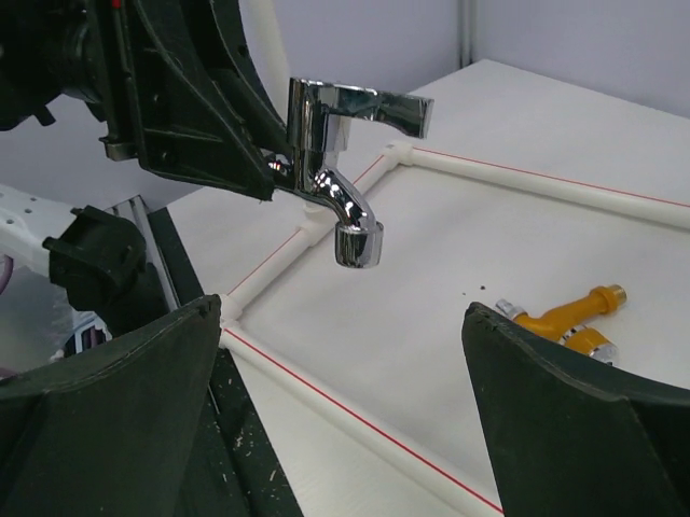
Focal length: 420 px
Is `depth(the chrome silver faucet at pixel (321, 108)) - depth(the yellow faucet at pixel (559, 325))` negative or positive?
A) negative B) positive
A)
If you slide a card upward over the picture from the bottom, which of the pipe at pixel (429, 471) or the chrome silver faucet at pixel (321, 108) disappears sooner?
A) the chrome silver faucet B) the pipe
B)
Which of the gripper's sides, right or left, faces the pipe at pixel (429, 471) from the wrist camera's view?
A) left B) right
B)
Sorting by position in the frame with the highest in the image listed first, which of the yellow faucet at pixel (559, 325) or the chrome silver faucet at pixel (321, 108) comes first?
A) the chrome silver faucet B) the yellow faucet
A)
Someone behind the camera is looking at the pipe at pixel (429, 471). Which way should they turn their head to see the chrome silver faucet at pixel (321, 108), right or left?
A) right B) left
B)
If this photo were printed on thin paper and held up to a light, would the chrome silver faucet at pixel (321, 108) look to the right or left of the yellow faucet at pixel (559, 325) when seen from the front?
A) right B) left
B)
